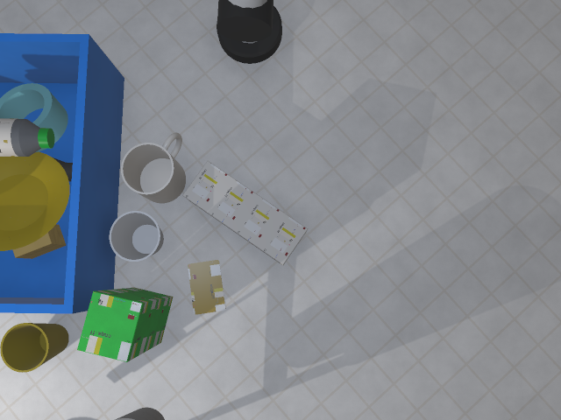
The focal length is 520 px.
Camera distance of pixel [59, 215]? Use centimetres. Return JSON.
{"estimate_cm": 79.1}
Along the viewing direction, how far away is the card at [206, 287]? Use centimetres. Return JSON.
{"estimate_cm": 87.7}
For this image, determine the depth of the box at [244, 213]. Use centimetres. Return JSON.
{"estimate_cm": 82.1}
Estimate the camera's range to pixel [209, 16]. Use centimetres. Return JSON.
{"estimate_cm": 93.7}
